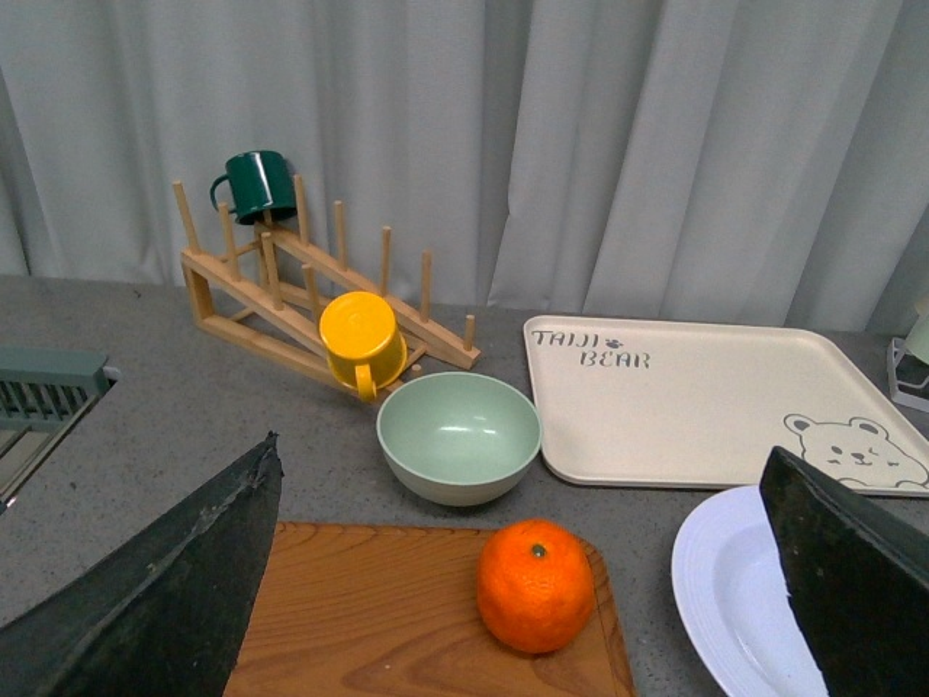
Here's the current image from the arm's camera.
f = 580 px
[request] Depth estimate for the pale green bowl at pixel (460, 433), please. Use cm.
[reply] roughly 53.0 cm
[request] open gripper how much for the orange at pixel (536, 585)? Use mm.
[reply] roughly 71 mm
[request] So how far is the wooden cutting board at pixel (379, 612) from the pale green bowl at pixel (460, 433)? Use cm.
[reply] roughly 18.5 cm
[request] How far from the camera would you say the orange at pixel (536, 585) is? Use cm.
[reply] roughly 33.6 cm
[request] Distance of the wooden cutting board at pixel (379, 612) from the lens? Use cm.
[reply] roughly 38.4 cm
